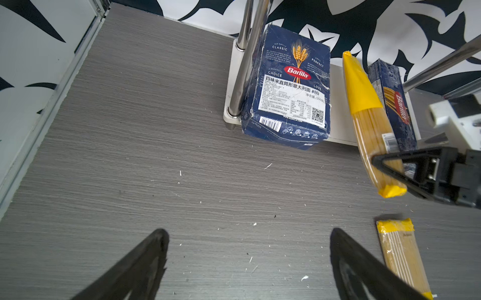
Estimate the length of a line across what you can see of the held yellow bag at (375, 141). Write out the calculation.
Physical span ≈ 25.4 cm
Edge pixels: (355, 58), (389, 197)
Span in the image = √((389 - 355)² + (197 - 58)²) = 143 px
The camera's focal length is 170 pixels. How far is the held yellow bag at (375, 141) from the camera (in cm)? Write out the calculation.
Depth = focal length × physical span / span in the image = 170 × 25.4 / 143 = 30.2 cm
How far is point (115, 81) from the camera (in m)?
0.368
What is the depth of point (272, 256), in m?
0.325
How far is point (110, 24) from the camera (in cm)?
40.8
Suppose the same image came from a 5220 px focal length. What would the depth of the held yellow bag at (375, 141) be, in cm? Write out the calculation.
Depth = focal length × physical span / span in the image = 5220 × 25.4 / 143 = 927.2 cm
